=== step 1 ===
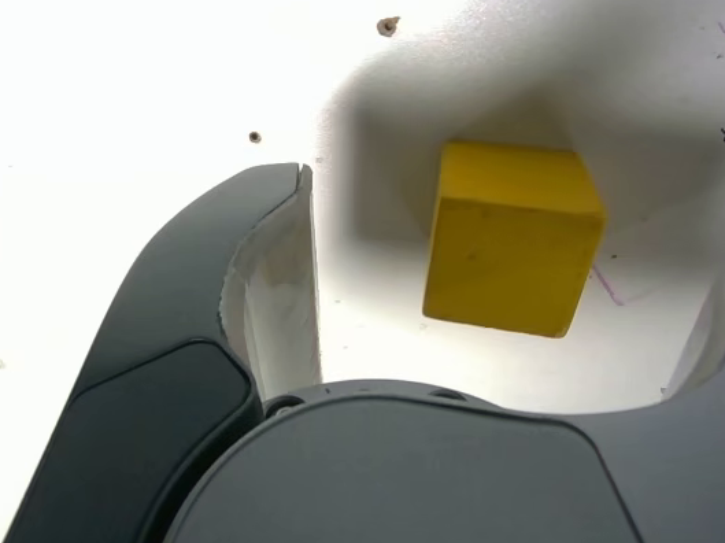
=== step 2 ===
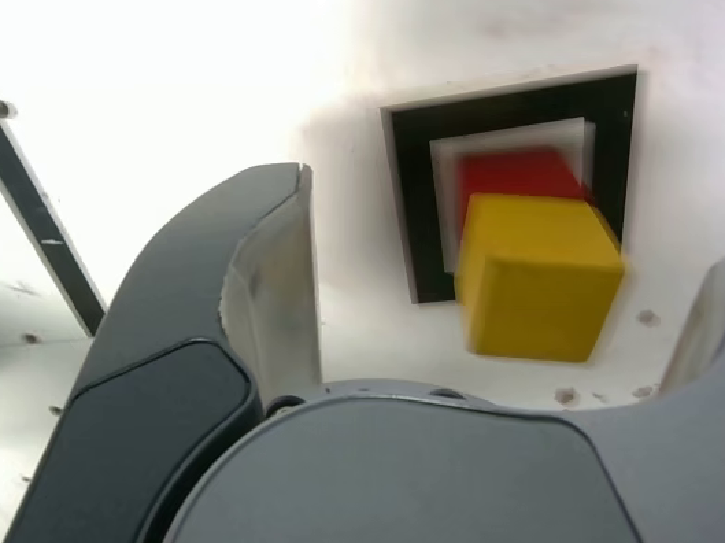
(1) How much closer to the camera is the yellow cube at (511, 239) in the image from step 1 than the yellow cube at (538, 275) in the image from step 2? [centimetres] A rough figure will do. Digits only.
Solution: 2
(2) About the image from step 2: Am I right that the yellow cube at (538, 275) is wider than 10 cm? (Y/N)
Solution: N
